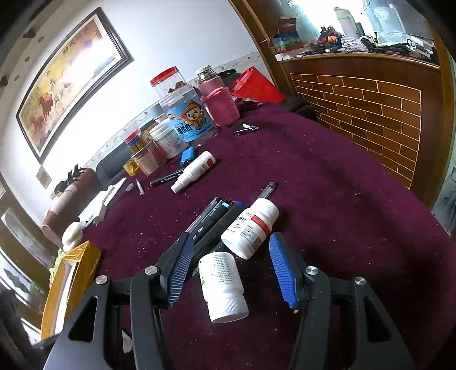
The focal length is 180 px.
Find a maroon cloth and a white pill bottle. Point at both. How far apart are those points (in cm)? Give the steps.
Maroon cloth: pixel (352, 221), depth ≈ 13.4 cm
White pill bottle: pixel (249, 230), depth ≈ 15.1 cm
Offset across the image ≈ 9.8 cm
Depth offset = 15.1 - 13.4 = 1.7 cm
Straight-line distance = sqrt(offset across the image^2 + depth offset^2) = sqrt(9.8^2 + 1.7^2) = 9.9 cm
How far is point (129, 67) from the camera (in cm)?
119.3
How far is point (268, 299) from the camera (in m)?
0.12
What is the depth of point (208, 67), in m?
0.39
